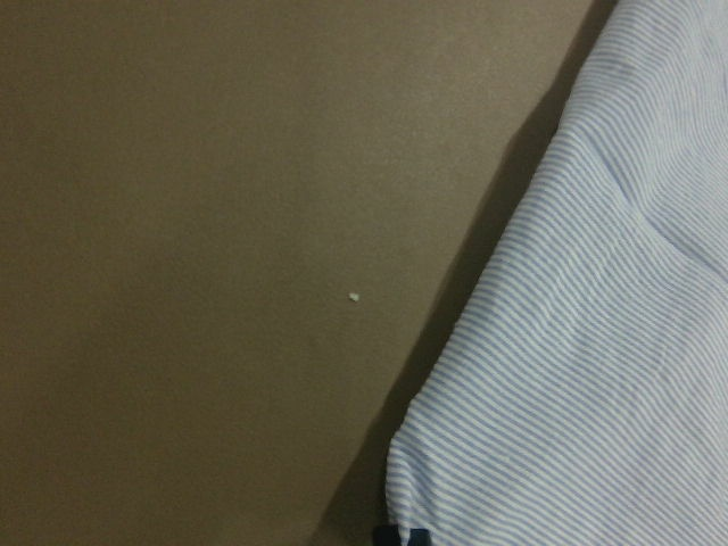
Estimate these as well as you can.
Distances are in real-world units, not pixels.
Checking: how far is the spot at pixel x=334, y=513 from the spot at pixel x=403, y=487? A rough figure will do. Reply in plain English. Just about 2 cm.
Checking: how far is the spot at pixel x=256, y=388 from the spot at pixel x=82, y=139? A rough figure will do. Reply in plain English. Just about 7 cm.
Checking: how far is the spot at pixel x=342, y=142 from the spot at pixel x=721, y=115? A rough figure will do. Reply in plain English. Just about 18 cm.
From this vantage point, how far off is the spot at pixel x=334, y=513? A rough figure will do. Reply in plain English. Roughly 15 cm from the viewpoint.
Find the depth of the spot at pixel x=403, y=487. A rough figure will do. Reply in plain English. The spot at pixel x=403, y=487 sits about 16 cm away.
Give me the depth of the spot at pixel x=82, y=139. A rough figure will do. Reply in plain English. It's 11 cm away.
